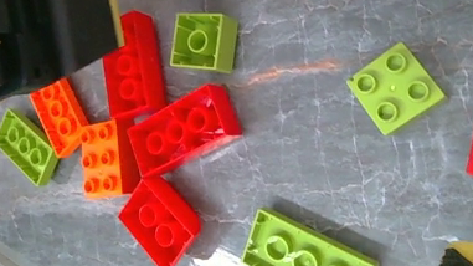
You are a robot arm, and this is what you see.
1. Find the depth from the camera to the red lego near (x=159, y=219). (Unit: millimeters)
281 mm.
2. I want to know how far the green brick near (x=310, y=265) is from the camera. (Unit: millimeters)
244 mm.
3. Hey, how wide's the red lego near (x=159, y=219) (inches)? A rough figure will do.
2 in.
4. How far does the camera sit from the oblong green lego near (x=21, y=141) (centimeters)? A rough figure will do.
37 cm.
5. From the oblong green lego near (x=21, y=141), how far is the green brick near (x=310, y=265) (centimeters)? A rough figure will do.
23 cm.
